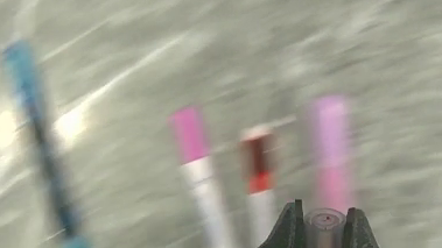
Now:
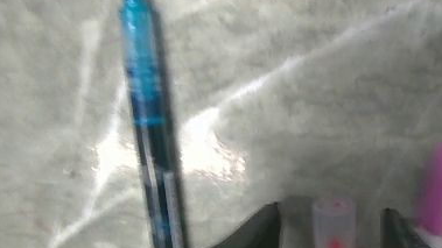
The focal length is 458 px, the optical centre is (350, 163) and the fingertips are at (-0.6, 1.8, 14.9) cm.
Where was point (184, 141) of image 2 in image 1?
[60, 130]
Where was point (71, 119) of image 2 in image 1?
out of view
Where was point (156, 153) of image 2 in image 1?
[42, 140]
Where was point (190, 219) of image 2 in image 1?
[74, 181]
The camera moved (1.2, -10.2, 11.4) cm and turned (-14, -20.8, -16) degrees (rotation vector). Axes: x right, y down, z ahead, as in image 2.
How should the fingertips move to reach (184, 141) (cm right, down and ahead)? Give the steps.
In image 1: (60, 130)
Lens distortion: small
With the camera's turn undone = (60, 130) rotated by (14, 20.8, 16) degrees = (277, -26)
Shift in y = -26 − 141 = -167 px
Pixels from centre = -26 − 163 = -189 px
Depth = (focal length × move down − pixels from centre × move ahead) ÷ shift = (458 × (-10.2) − (-189) × 11.4) ÷ (-167) = (-4671.6 − (-2154.6)) ÷ (-167) = -2517 ÷ (-167) = 15.1 cm
Right of the camera = (x − centre x) × depth ÷ focal length = (184 − 350) × 15.1 ÷ 458 = -5.5 cm
Down from the camera = (y − centre y) × depth ÷ focal length = (141 − 163) × 15.1 ÷ 458 = -0.7 cm
Offset = (right, down, depth) − fingertips = (-5.5, -0.7, 15.1) − (-0.6, 1.8, 14.9) = (-4.9, -2.5, 0.2) cm
Is that point where the fingertips would close? no
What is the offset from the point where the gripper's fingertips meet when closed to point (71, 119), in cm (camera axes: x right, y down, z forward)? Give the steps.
In image 1: out of view, so can't triangulate
Estimated depth ≈ 14.7 cm
Right of the camera = (x − centre x) × depth ÷ focal length = (71 − 350) × 14.7 ÷ 458 = -9.0 cm
Down from the camera = (y − centre y) × depth ÷ focal length = (119 − 163) × 14.7 ÷ 458 = -1.4 cm
Offset = (right, down, depth) − fingertips = (-9.0, -1.4, 14.7) − (-0.6, 1.8, 14.9) = (-8.4, -3.2, -0.2) cm
Is that point where the fingertips would close? no
